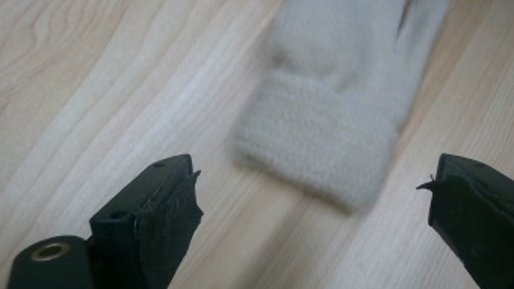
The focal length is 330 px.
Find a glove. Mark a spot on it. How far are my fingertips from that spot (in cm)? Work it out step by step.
Where the fingertips would meet: at (306, 167), depth ≈ 10.8 cm
Glove: at (325, 114), depth ≈ 16.3 cm
Forward = object depth - fingertip depth = 16.3 - 10.8 = 5.5 cm
Right of the fingertips ≈ 1.2 cm
Down from the fingertips ≈ -2.9 cm
Straight-line distance = √(forward² + right² + down²) = √(5.5² + 1.2² + (-2.9)²) = 6.3 cm
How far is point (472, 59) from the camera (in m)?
0.21
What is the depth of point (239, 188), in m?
0.16
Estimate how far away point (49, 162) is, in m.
0.15
